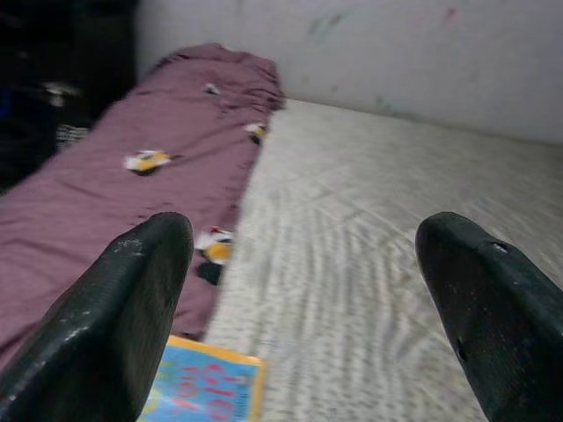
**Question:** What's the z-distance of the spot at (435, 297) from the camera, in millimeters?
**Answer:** 93 millimeters

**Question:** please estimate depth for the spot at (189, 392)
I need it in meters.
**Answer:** 0.409 meters

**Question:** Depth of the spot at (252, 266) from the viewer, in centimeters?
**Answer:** 62.0 centimeters

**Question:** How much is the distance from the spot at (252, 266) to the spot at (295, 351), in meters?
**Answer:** 0.171 meters

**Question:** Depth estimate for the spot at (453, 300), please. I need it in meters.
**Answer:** 0.083 meters

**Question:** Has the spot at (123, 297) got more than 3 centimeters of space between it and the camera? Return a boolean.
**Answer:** true

